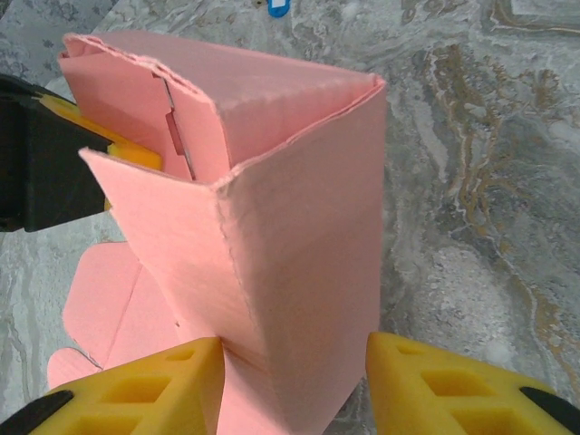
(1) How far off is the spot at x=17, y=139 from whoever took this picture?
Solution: 15.0 cm
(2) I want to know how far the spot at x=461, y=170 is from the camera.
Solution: 23.6 cm
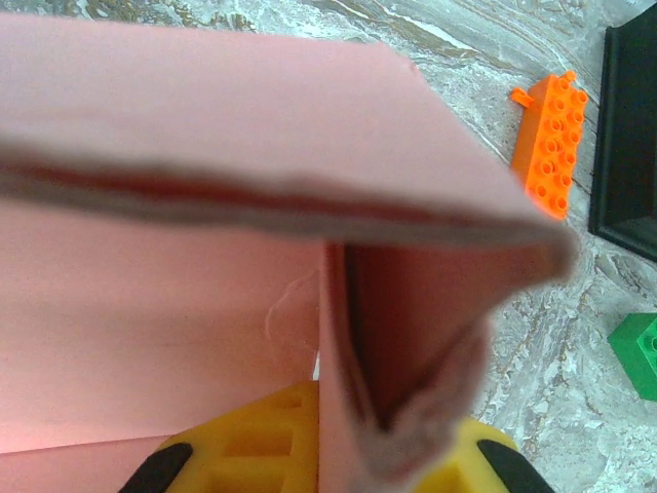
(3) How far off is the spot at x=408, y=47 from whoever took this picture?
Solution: 24.8 cm
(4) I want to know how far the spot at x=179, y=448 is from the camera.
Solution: 6.4 cm
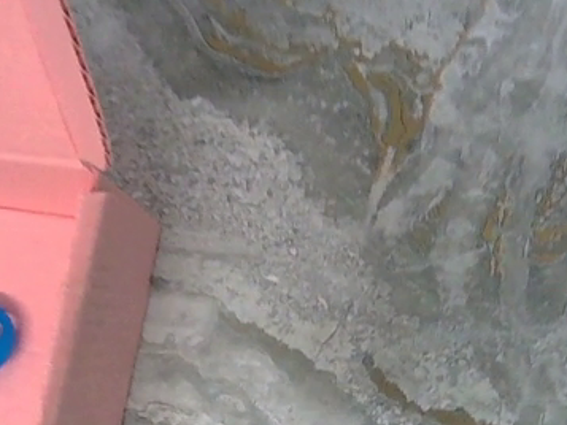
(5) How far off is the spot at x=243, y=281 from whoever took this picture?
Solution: 17.3 cm
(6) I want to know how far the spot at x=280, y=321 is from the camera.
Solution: 16.9 cm
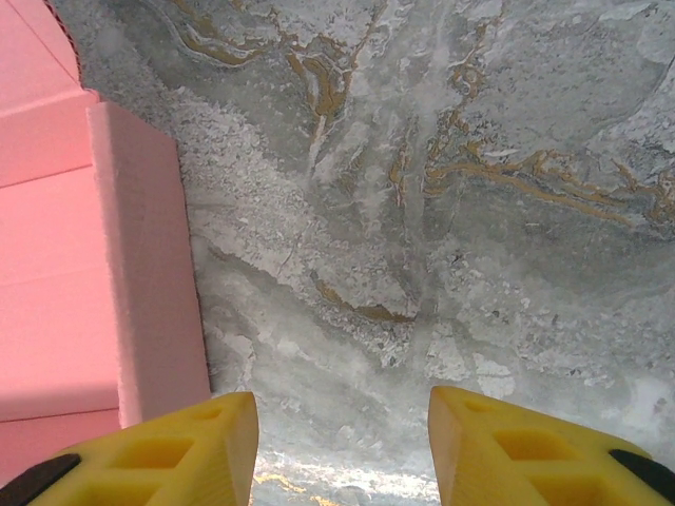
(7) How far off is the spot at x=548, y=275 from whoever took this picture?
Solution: 13.5 cm
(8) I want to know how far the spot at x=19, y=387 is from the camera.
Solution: 17.2 cm
